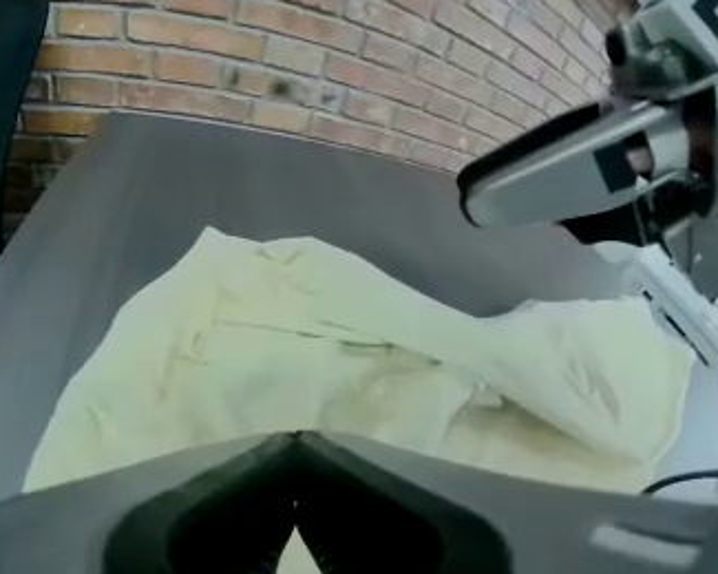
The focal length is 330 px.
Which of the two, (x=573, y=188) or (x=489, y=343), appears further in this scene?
(x=489, y=343)

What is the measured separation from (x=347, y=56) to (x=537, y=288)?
1.701ft

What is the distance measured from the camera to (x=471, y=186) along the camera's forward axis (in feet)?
0.558

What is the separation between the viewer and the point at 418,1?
517 millimetres

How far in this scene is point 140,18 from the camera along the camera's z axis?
14.27 inches

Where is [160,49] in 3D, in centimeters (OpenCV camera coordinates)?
(-31.3, -39.7, 41.0)

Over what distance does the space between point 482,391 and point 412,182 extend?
49.5 centimetres

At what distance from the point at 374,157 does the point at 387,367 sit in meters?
0.561

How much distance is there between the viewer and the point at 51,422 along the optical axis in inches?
4.68

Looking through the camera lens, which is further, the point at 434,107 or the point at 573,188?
the point at 434,107

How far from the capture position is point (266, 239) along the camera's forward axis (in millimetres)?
320

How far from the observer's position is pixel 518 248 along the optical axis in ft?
1.939

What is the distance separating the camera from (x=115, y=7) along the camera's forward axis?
1.092ft

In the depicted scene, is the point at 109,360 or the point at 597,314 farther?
the point at 597,314

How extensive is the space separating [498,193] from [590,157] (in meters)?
0.045

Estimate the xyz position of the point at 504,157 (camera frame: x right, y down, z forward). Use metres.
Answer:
(0.076, -0.065, 0.162)

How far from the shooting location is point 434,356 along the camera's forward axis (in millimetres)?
244

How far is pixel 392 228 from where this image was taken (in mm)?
447

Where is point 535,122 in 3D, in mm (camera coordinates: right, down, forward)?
(493, -434, 822)

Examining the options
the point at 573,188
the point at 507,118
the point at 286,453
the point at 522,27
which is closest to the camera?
the point at 286,453

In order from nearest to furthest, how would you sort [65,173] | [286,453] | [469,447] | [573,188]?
[286,453] → [573,188] → [469,447] → [65,173]

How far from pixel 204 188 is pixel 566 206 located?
352 millimetres

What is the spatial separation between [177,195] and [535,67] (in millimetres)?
868
